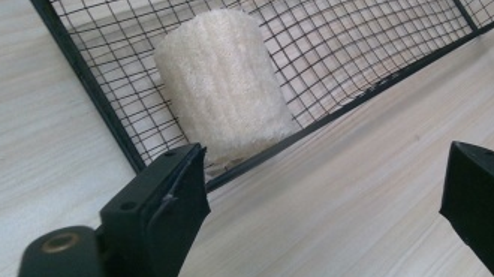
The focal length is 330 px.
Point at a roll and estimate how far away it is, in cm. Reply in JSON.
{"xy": [223, 92], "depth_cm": 17.3}
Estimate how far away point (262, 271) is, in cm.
21.3
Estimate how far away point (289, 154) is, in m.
0.241
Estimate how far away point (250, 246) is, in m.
0.215
